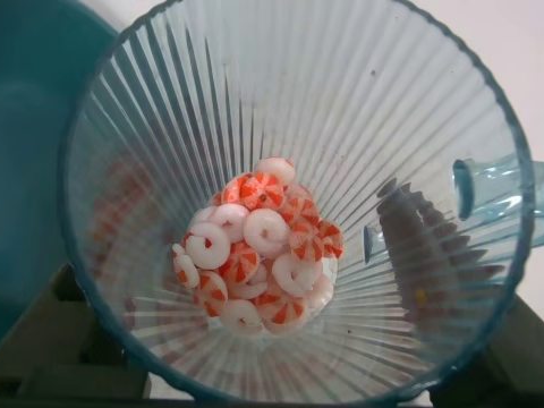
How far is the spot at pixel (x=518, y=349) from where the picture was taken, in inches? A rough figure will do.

The spot at pixel (x=518, y=349) sits about 3 inches away.

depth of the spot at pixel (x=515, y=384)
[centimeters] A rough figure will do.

I'd estimate 7 centimeters.

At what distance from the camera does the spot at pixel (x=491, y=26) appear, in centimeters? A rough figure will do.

About 40 centimeters from the camera.

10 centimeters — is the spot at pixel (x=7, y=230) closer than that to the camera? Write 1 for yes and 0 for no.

0

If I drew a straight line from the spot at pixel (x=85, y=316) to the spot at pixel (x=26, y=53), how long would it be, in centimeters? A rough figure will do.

Somewhere around 24 centimeters.

